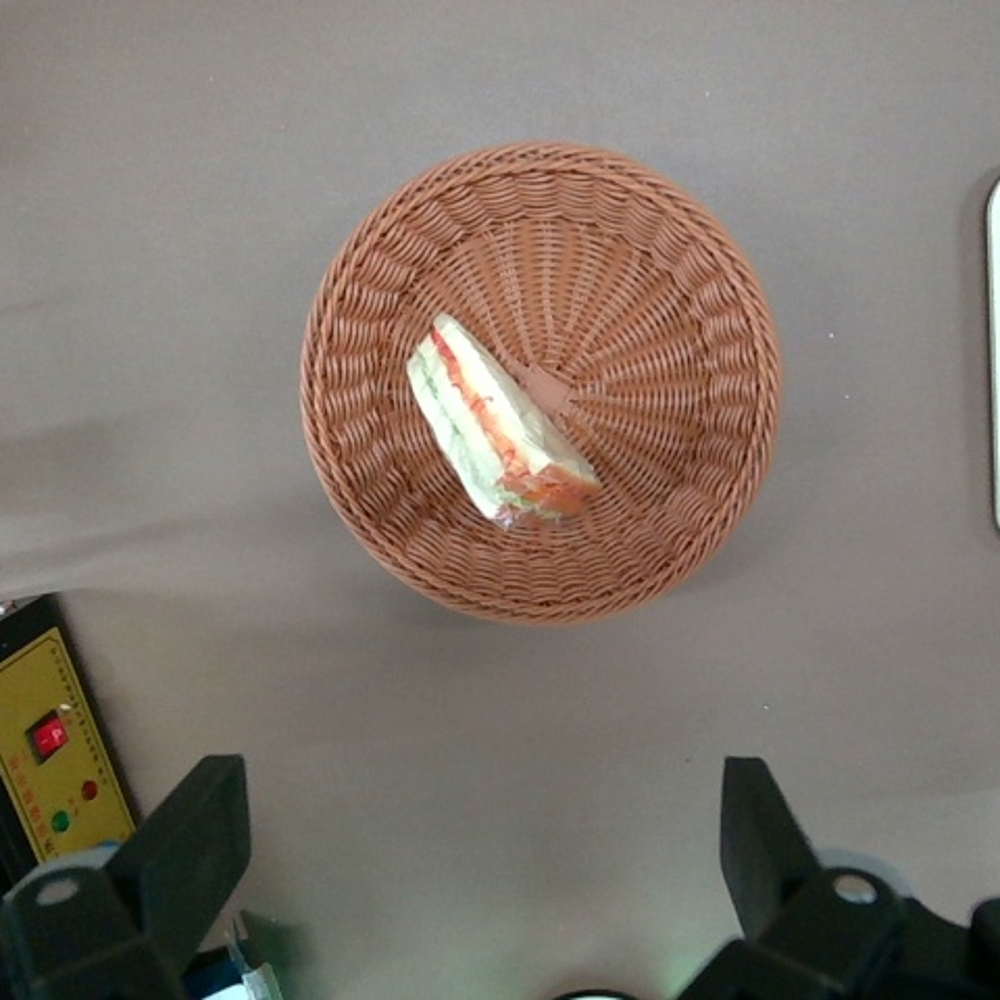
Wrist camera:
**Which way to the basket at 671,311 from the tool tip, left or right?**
Right.

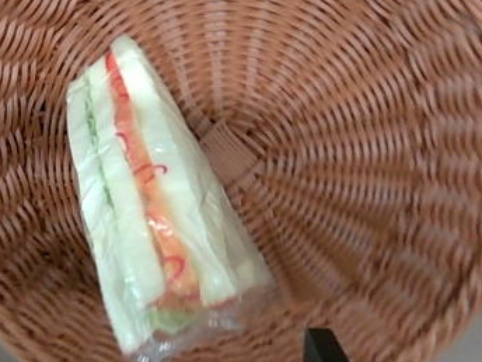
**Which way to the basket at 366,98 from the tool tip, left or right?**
Right.

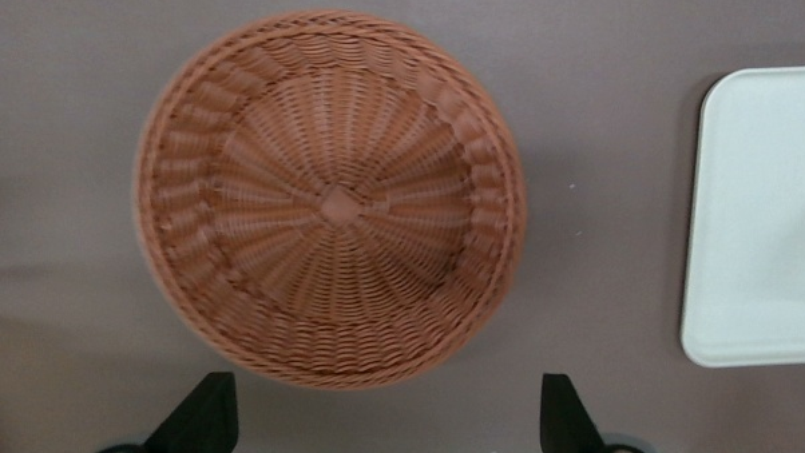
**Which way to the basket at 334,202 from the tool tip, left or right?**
Left.

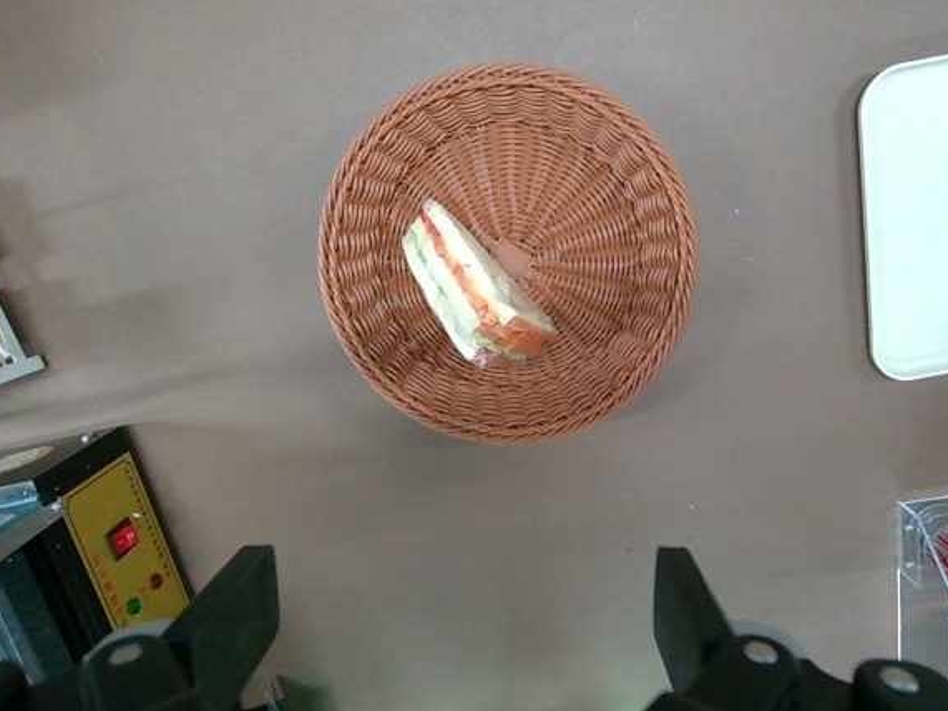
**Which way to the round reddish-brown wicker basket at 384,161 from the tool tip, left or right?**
Left.

